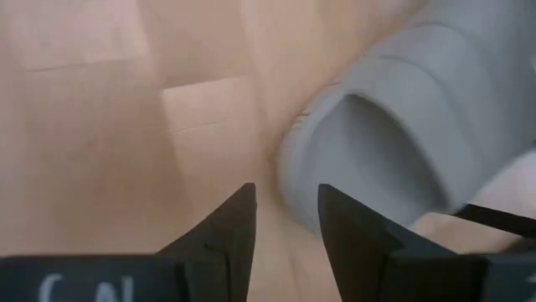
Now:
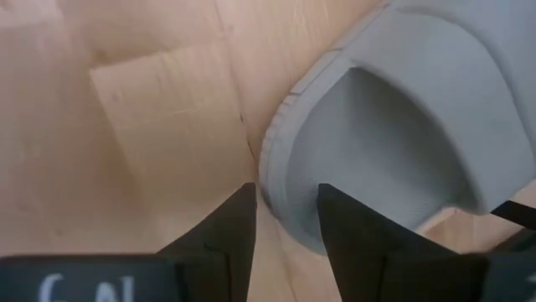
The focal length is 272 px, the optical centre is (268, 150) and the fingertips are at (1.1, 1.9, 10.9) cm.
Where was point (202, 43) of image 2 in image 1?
[240, 75]
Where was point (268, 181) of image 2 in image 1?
[284, 181]
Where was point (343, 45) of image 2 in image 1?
[339, 80]
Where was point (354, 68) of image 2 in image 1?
[349, 94]
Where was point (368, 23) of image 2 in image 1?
[357, 67]
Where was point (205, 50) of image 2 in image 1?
[240, 81]
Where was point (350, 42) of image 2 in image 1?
[344, 78]
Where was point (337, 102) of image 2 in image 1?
[336, 122]
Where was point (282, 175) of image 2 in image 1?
[294, 177]
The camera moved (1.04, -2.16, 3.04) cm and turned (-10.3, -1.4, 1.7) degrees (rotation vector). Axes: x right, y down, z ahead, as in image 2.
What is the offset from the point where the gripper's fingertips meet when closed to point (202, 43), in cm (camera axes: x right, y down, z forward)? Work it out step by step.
Same point in image 1: (240, 75)
Lens distortion: small
Corrected for the turn = (240, 75) rotated by (10.3, 1.4, -1.7) degrees = (242, 20)
Parallax in x = 242 - 202 = 40 px
Pixels from centre = 242 - 268 = -26 px
Depth = (focal length * move right - pixels from centre * move ahead) / parallax = (272 * 1.04 - (-26) * 3.04) / 40 = (282.88 - (-79.04)) / 40 = 361.92 / 40 = 9.0 cm
Right of the camera = (x - centre x) * depth / focal length = (202 - 268) * 9.0 / 272 = -2.2 cm
Down from the camera = (y - centre y) * depth / focal length = (43 - 150) * 9.0 / 272 = -3.5 cm
From the fingertips = (right, down, depth) - fingertips = (-2.2, -3.5, 9.0) - (1.1, 1.9, 10.9) = (-3.3, -5.4, -1.9) cm
Would the fingertips close on that exact spot? no
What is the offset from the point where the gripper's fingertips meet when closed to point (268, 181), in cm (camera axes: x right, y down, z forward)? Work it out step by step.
Same point in image 1: (284, 181)
Lens distortion: small
Corrected for the turn = (284, 181) rotated by (10.3, 1.4, -1.7) degrees = (291, 131)
Parallax in y = 131 - 181 = -50 px
Pixels from centre = 131 - 150 = -19 px
Depth = (focal length * move down - pixels from centre * move ahead) / parallax = (272 * (-2.16) - (-19) * 3.04) / (-50) = (-587.52 - (-57.76)) / (-50) = -529.76 / (-50) = 10.6 cm
Right of the camera = (x - centre x) * depth / focal length = (268 - 268) * 10.6 / 272 = 0.0 cm
Down from the camera = (y - centre y) * depth / focal length = (181 - 150) * 10.6 / 272 = 1.2 cm
From the fingertips = (right, down, depth) - fingertips = (0.0, 1.2, 10.6) - (1.1, 1.9, 10.9) = (-1.1, -0.7, -0.3) cm
Would the fingertips close on that exact spot? yes
